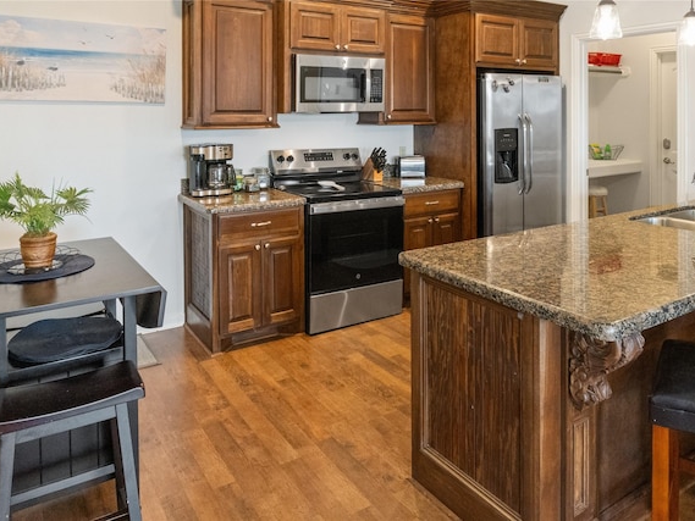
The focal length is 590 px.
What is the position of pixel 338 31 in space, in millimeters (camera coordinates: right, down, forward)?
(-59, -1603, 4092)

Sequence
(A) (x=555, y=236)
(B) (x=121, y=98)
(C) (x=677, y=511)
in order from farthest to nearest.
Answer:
(B) (x=121, y=98) → (A) (x=555, y=236) → (C) (x=677, y=511)

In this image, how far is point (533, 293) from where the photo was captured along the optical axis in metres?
1.63

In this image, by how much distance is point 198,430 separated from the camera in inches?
109

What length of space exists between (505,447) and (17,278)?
5.72 feet

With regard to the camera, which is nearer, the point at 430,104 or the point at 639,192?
the point at 430,104

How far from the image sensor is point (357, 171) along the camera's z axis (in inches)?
186

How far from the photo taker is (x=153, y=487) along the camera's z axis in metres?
2.31

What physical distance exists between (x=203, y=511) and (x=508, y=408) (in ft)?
3.89

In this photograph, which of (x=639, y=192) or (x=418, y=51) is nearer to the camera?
(x=418, y=51)

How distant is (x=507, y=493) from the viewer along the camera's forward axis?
1.83 metres

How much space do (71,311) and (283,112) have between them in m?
2.08

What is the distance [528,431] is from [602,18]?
5.50 feet

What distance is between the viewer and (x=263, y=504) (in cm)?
220

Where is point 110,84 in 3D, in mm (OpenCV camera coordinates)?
(-1480, -1100, 3696)

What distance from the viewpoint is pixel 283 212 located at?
3.79 metres

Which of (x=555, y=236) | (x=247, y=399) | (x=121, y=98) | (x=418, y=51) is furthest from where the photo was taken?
(x=418, y=51)

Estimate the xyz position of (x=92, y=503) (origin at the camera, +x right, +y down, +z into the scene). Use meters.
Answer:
(-0.96, 0.92, 2.23)

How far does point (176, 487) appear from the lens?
231 centimetres

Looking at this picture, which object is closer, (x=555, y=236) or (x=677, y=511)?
(x=677, y=511)

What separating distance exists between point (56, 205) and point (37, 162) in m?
1.68

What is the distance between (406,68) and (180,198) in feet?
6.49

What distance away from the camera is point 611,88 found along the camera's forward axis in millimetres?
6510
